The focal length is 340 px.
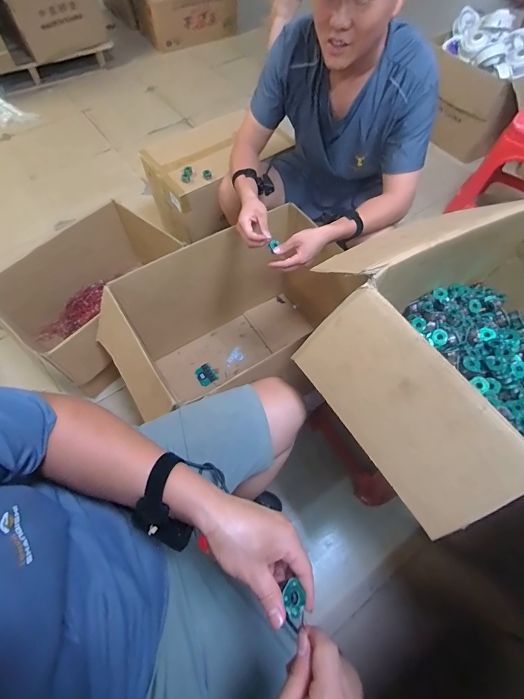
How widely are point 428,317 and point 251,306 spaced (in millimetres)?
889

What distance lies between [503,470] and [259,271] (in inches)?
44.18

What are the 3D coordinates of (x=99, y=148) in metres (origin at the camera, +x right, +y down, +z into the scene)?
(-1.110, -1.373, 2.334)

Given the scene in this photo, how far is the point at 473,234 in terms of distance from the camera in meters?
0.629

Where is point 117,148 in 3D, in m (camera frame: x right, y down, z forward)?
(-0.995, -1.384, 2.347)

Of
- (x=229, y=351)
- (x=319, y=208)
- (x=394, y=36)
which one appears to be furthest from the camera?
(x=229, y=351)

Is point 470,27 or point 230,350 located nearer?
point 230,350

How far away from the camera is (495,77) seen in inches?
70.32

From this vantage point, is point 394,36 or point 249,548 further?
point 394,36

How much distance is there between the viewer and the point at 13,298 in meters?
1.412

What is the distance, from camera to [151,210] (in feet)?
6.749

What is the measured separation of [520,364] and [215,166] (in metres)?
1.315

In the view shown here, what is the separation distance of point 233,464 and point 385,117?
3.083ft

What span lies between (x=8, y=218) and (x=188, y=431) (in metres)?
2.149

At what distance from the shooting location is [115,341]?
1.151 meters

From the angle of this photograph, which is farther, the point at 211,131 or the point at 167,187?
the point at 211,131

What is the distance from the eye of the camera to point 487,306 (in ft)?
2.741

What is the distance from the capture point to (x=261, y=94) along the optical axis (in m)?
0.951

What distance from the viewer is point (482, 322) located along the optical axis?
0.797m

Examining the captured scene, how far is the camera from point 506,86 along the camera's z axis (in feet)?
5.836

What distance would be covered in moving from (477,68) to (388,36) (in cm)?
153.2

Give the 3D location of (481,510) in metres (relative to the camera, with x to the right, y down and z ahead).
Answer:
(0.273, 0.201, 0.425)

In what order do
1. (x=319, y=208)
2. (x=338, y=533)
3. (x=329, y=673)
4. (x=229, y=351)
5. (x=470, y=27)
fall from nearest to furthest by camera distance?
(x=329, y=673) → (x=338, y=533) → (x=319, y=208) → (x=229, y=351) → (x=470, y=27)
